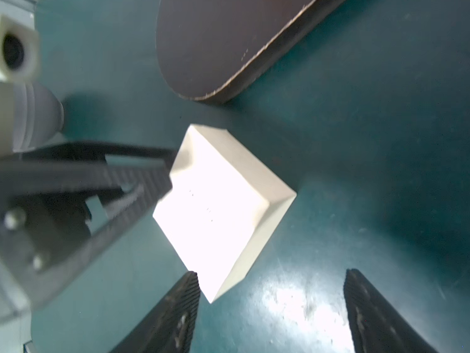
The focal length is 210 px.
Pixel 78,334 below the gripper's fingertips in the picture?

Yes.

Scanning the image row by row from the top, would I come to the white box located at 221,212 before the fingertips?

Yes.

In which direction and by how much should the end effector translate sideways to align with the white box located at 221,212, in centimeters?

2.9 centimeters to the left or so.

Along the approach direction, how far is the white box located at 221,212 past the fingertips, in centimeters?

Around 4.3 centimeters to go.

